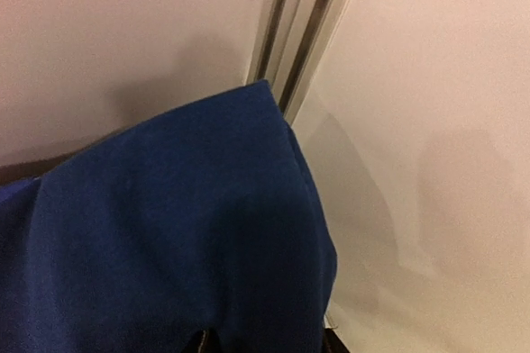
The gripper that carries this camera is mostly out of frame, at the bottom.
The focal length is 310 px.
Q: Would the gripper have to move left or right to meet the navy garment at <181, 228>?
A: Should be left.
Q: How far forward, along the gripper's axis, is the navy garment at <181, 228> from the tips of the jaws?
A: Estimated 0.018 meters.
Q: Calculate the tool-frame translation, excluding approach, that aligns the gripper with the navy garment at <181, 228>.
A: Shift 0.026 meters to the left and 0.035 meters up.
